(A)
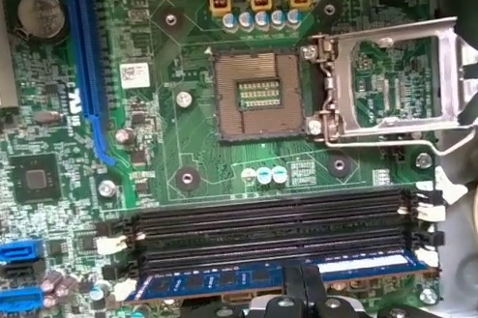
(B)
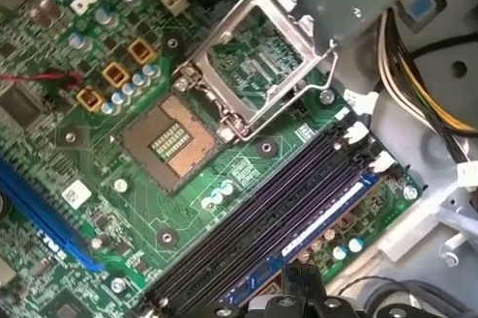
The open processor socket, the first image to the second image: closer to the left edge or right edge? Left edge.
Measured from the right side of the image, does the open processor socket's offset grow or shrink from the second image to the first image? Shrink.
